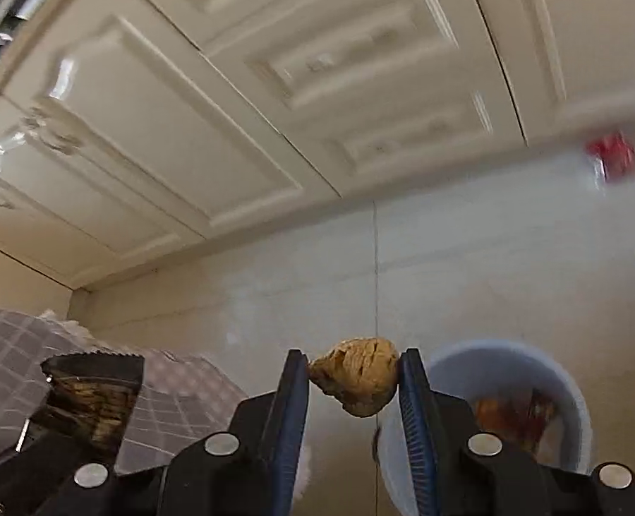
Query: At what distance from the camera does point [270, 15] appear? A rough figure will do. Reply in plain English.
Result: The distance from the camera to point [270, 15] is 551 mm.
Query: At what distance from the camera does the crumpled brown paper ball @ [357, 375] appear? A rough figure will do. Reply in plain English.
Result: The distance from the camera to the crumpled brown paper ball @ [357, 375] is 118 mm.
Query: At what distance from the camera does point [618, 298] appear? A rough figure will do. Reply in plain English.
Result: The distance from the camera to point [618, 298] is 614 mm.
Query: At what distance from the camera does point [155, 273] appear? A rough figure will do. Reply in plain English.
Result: The distance from the camera to point [155, 273] is 1369 mm.
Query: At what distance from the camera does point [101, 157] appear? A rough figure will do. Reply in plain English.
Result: The distance from the camera to point [101, 157] is 843 mm.
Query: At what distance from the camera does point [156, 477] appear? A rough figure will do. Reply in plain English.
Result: The distance from the camera to point [156, 477] is 78 mm.
